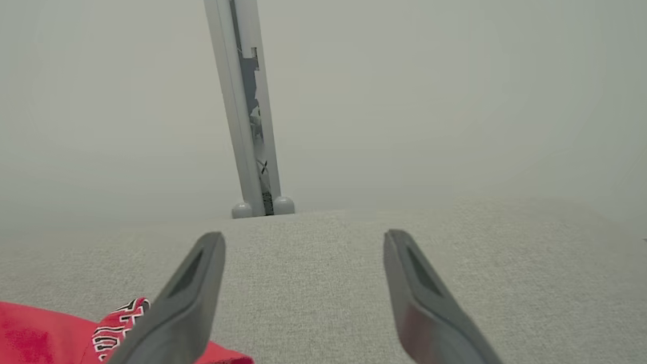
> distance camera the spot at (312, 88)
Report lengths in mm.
648 millimeters.
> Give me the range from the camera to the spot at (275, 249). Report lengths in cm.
Approximately 35.0 centimeters.
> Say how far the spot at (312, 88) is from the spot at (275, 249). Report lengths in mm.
It's about 367 millimeters.
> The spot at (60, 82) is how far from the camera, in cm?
Its depth is about 60.0 centimeters.
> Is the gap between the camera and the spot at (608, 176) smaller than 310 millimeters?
No
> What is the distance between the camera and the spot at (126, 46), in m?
0.592 meters.
